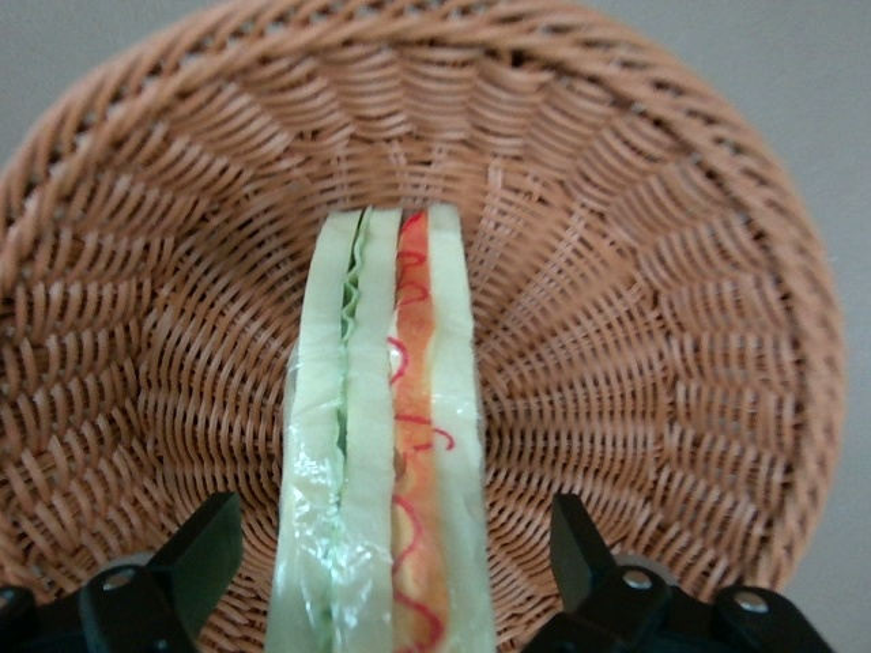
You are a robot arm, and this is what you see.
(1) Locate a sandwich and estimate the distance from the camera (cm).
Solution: (388, 449), 13.0 cm
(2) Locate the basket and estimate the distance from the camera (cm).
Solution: (640, 340), 21.1 cm
